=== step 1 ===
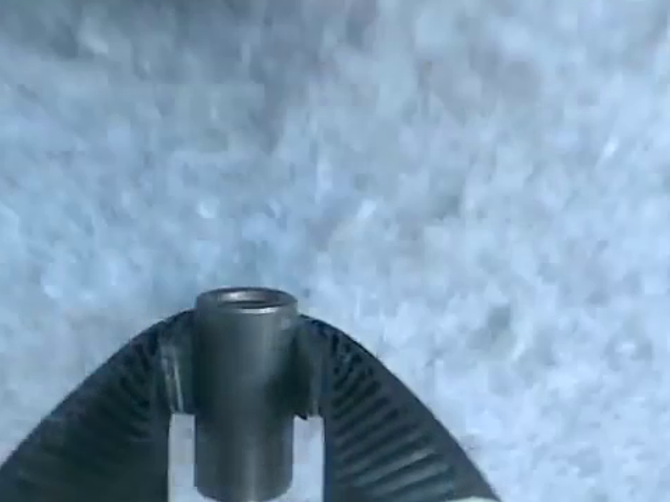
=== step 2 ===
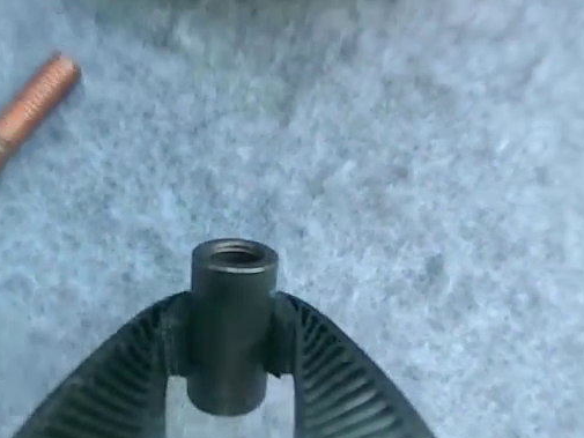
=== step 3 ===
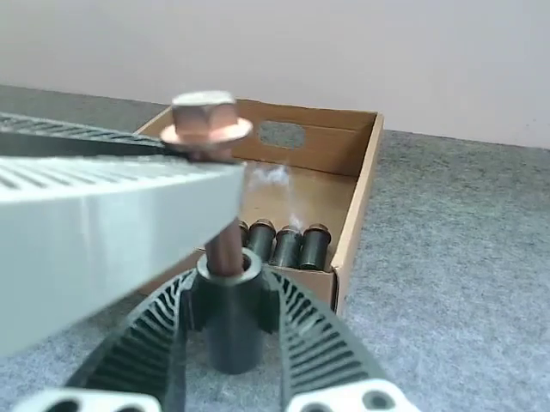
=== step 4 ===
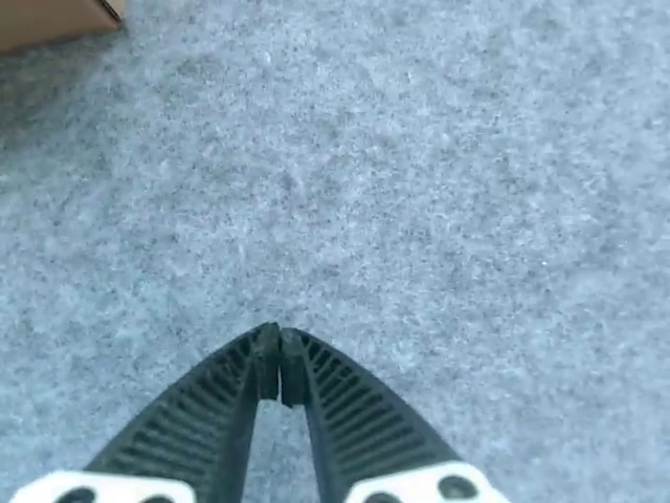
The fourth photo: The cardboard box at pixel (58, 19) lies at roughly 15.5 cm from the camera.
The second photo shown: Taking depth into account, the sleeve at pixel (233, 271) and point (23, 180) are 7.3 cm apart.
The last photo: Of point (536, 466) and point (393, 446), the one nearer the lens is point (393, 446).
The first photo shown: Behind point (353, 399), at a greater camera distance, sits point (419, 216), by 3.1 cm.
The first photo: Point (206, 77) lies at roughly 12.3 cm from the camera.
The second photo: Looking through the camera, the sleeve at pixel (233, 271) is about 10.8 cm away.
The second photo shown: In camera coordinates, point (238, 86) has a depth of 15.0 cm.
